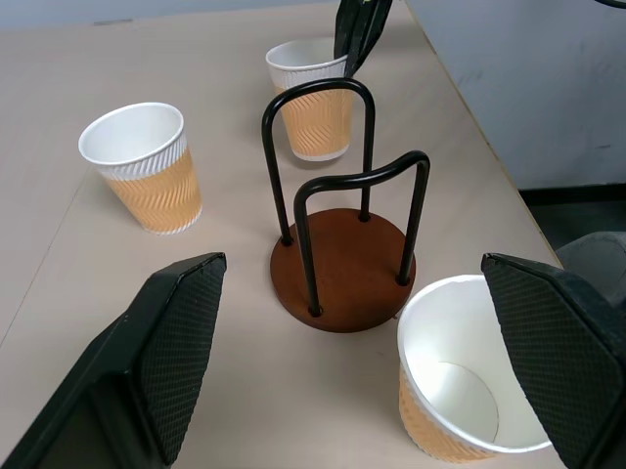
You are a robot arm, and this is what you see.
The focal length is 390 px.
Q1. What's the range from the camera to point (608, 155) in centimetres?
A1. Roughly 105.1 cm.

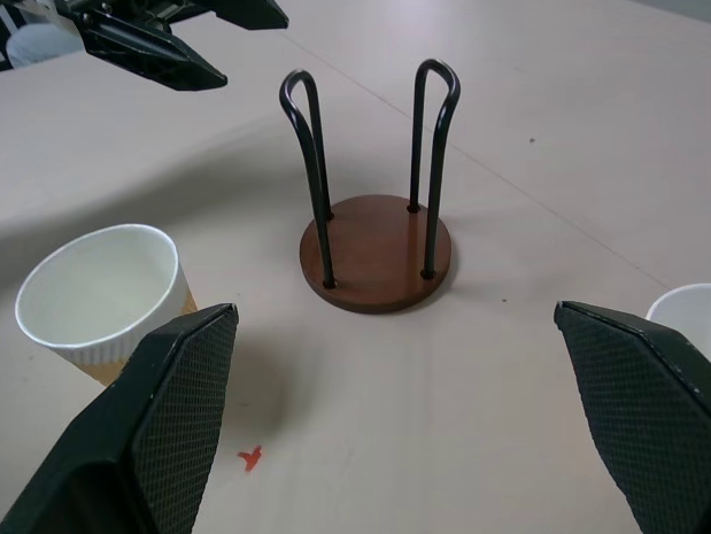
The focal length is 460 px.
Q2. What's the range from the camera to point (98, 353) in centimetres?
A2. Roughly 18.5 cm.

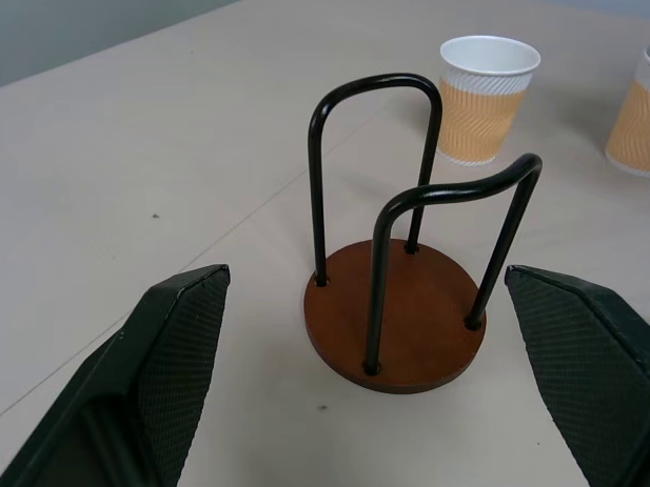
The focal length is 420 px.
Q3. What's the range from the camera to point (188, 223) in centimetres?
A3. Roughly 31.8 cm.

